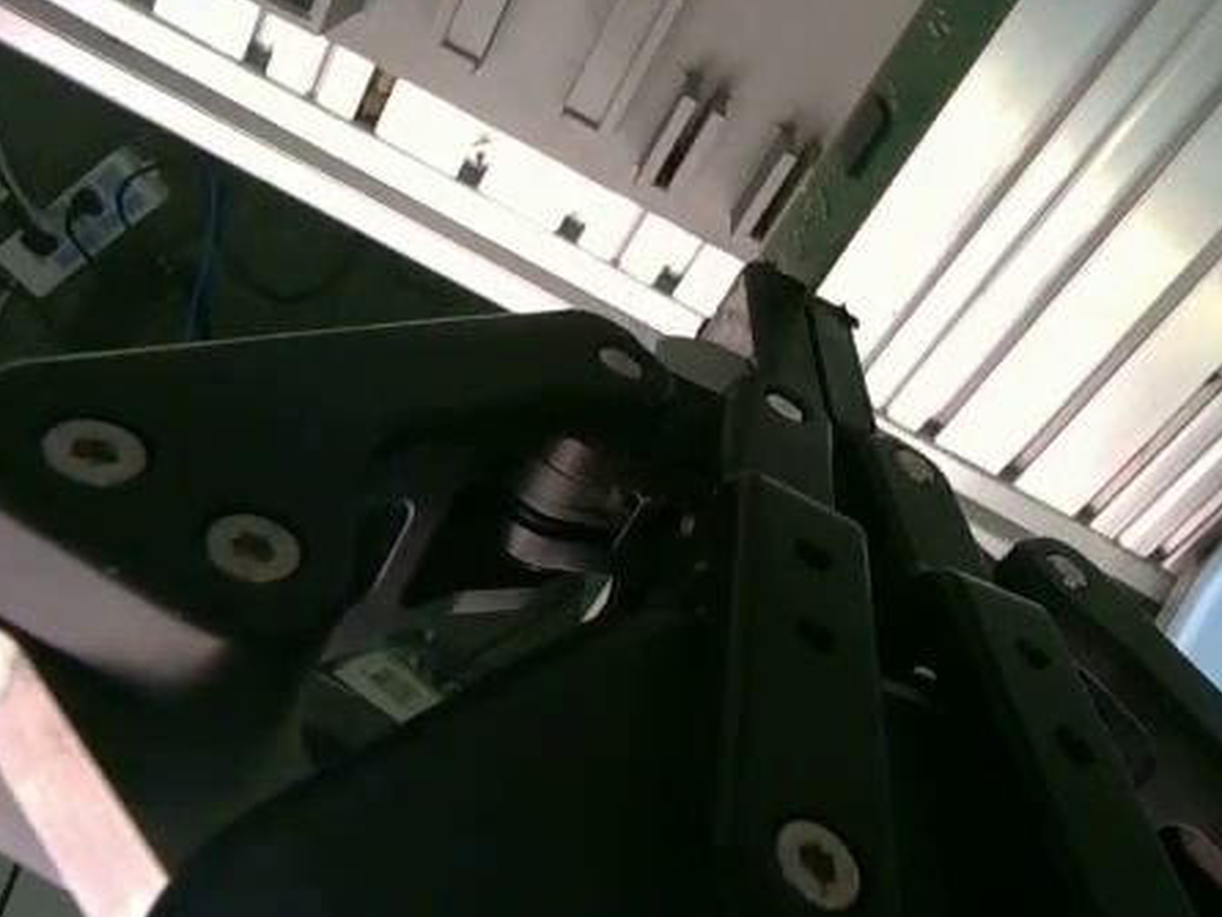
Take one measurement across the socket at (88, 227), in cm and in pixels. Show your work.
True span ~ 7.6 cm
Edges: (62, 196), (106, 248)
Apparent span = sqrt((106 - 62)**2 + (248 - 196)**2) = 68 px
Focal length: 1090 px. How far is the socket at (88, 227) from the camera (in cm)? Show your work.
Distance = focal length * true span / apparent span = 1090 * 7.6 / 68 = 121.8 cm
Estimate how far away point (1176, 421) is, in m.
0.43
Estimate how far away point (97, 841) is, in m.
0.07
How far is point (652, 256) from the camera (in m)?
0.40
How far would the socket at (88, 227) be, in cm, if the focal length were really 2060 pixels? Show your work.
Distance = focal length * true span / apparent span = 2060 * 7.6 / 68 = 230.2 cm
